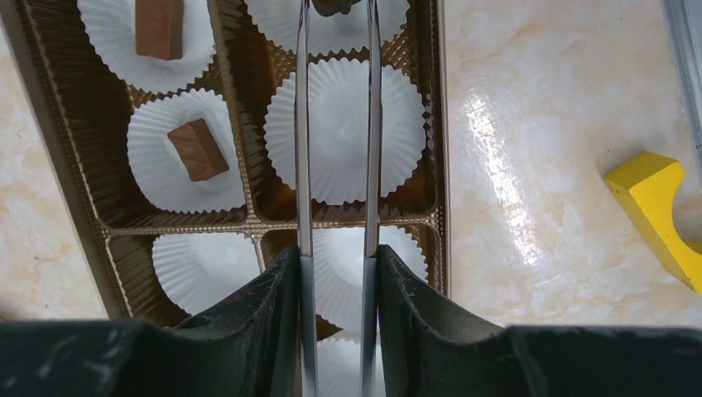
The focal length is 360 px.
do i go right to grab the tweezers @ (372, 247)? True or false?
True.
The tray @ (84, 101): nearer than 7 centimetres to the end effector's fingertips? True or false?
False.
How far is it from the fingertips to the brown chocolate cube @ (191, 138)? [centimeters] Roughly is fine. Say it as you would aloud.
Thirteen centimetres.
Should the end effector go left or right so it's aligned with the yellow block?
Right.
